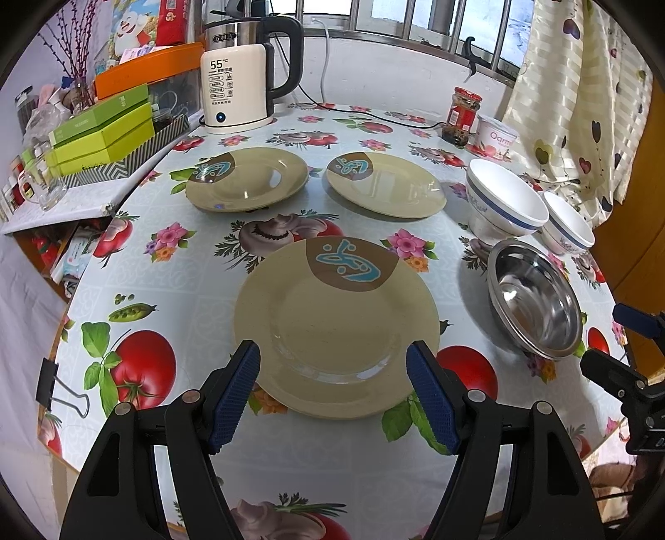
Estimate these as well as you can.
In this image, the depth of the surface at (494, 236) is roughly 24.7 centimeters.
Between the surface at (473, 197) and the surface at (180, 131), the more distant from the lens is the surface at (180, 131).
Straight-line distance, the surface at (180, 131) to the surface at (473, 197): 57.0 centimeters.
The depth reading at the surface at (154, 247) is 21.9 centimeters.
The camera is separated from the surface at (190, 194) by 24.6 centimeters.
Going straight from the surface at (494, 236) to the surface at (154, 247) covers 37.2 centimeters.
